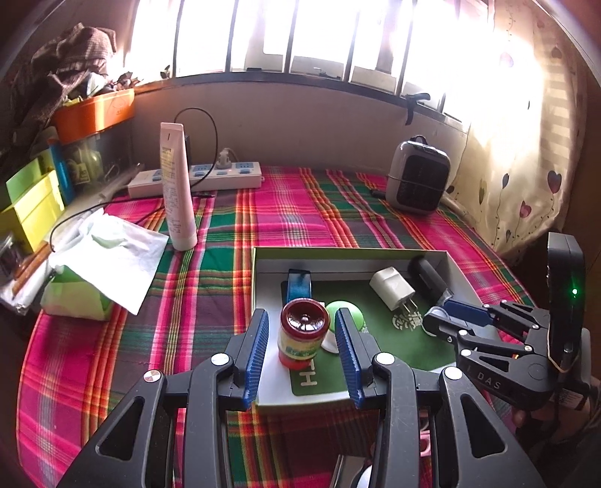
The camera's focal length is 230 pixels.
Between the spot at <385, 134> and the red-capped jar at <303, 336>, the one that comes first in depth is the red-capped jar at <303, 336>.
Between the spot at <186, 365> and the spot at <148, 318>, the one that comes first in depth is the spot at <186, 365>.
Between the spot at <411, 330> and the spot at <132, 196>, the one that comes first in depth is the spot at <411, 330>.
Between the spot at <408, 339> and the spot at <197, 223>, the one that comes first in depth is the spot at <408, 339>.
